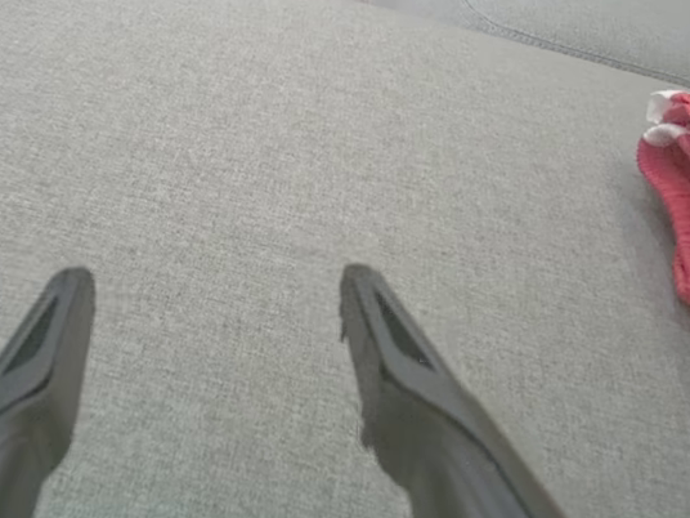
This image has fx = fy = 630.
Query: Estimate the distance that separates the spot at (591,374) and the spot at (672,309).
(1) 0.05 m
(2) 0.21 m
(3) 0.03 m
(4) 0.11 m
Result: 1
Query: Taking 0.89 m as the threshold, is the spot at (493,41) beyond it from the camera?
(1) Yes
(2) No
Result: 2
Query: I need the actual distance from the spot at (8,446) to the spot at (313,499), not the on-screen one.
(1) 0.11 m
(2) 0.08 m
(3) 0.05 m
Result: 1
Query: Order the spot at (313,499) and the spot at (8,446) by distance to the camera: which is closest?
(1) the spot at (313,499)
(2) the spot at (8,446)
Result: 2
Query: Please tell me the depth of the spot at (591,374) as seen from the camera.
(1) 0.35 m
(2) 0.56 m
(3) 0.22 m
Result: 3
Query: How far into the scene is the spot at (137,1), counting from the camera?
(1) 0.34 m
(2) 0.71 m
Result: 1
